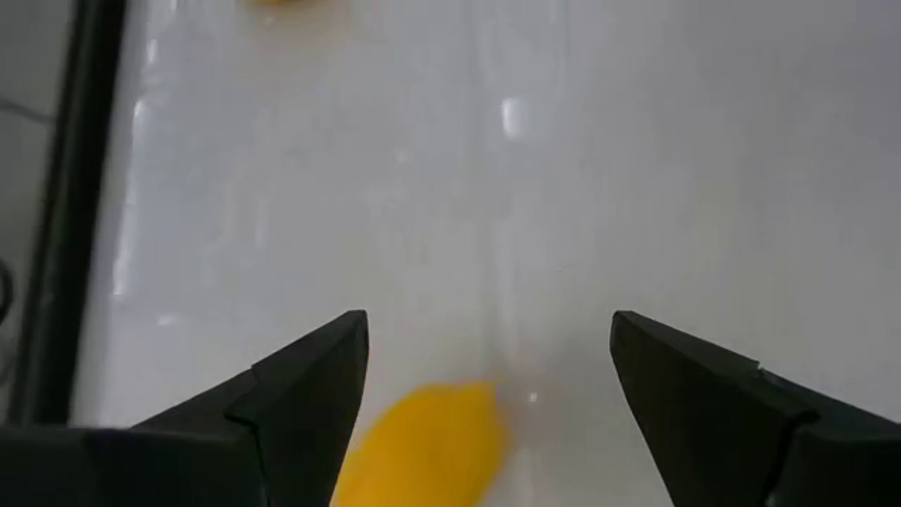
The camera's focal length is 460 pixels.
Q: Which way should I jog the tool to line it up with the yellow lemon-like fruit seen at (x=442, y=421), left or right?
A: Left, judging by the image.
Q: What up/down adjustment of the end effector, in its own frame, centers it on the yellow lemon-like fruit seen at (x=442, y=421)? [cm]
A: Shift 6.1 cm down.
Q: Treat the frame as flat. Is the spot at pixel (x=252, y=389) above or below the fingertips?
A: In the frame, the spot at pixel (x=252, y=389) is below the fingertips.
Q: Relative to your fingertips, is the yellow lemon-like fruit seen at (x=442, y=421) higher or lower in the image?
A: In the image, the yellow lemon-like fruit seen at (x=442, y=421) appears lower than the fingertips.
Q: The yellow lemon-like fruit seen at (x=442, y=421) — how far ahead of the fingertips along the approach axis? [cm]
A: Around 4.4 cm to go.
